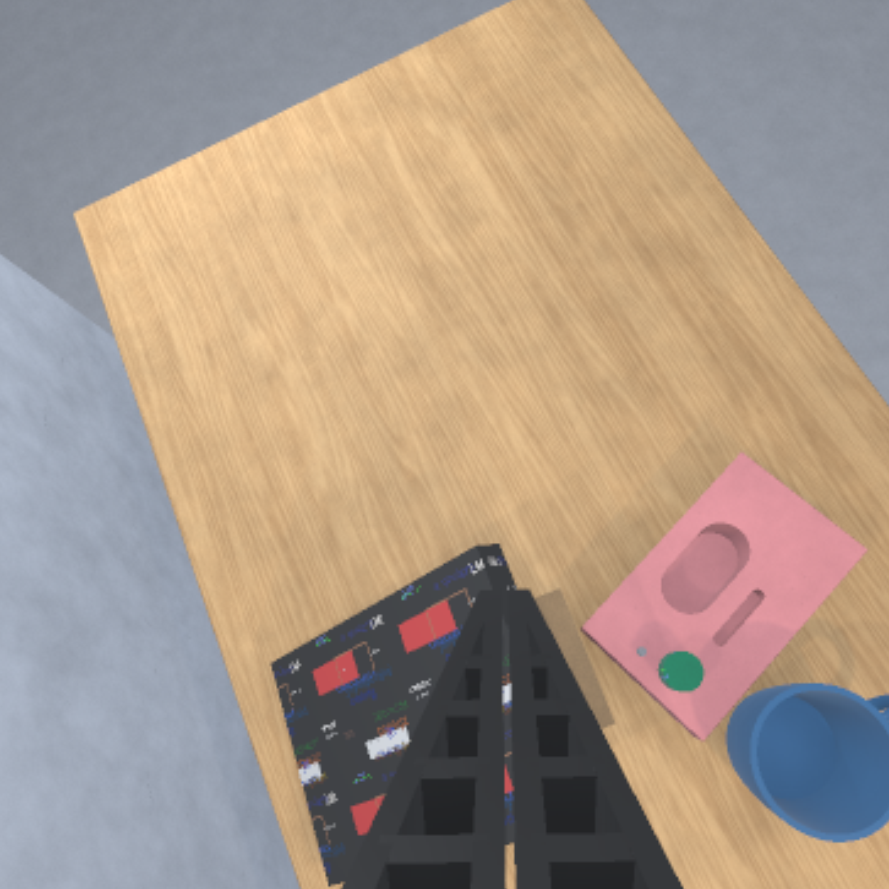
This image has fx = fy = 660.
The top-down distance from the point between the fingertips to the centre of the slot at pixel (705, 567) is 13.8 cm.
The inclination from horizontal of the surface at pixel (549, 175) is 0 degrees.
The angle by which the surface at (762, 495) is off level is 0 degrees.
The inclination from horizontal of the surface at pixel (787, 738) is 0 degrees.
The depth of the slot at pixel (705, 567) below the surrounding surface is 3.9 cm.
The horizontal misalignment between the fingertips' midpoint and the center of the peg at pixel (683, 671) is 9.5 cm.
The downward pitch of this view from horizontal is 68 degrees.
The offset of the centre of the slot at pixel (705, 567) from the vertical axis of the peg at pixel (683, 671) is 8.3 cm.
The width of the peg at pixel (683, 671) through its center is 2.9 cm.
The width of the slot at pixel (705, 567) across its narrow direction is 4.3 cm.
